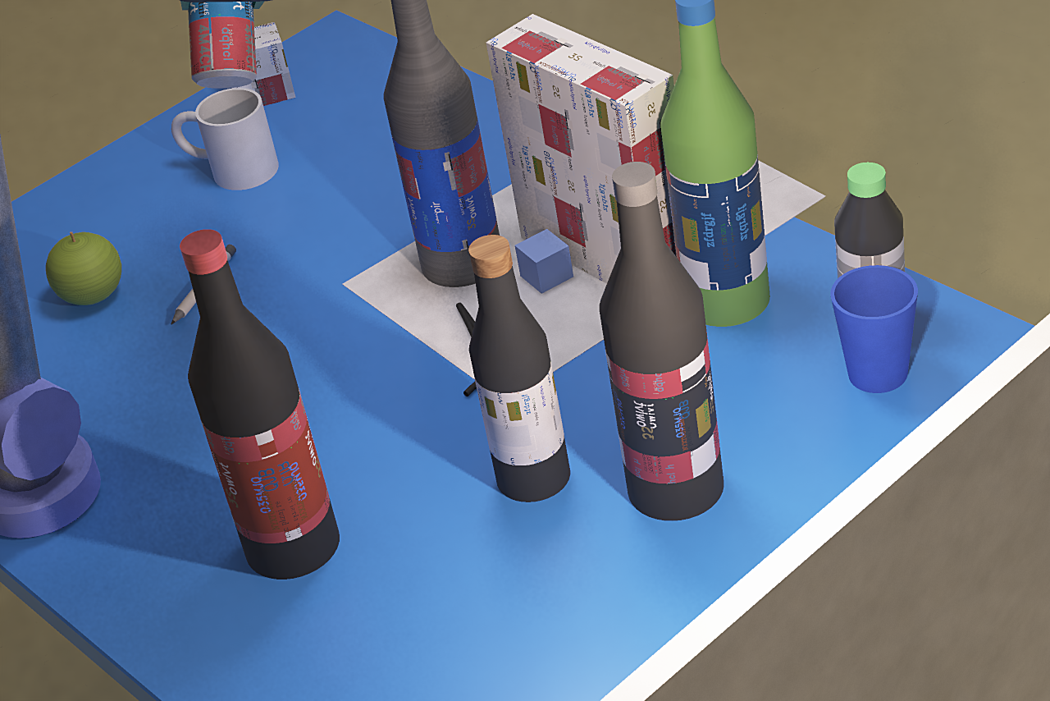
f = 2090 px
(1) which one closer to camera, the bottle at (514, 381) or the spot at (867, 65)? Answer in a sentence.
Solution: Of the bottle at (514, 381) and the spot at (867, 65), the shallower in depth is the bottle at (514, 381).
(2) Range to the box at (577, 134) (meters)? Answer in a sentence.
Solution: Seen from the camera, the box at (577, 134) lies at a depth of 1.8 m.
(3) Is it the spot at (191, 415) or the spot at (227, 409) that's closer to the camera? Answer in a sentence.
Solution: Weighing the spot at (191, 415) against the spot at (227, 409) for camera distance, the nearer is the spot at (227, 409).
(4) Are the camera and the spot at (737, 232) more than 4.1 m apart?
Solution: nope
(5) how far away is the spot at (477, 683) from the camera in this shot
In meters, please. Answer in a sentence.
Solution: The spot at (477, 683) lies at roughly 1.5 m from the camera.
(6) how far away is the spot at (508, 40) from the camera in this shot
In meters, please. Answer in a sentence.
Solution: The distance between the camera and the spot at (508, 40) comes out to 1.8 m.
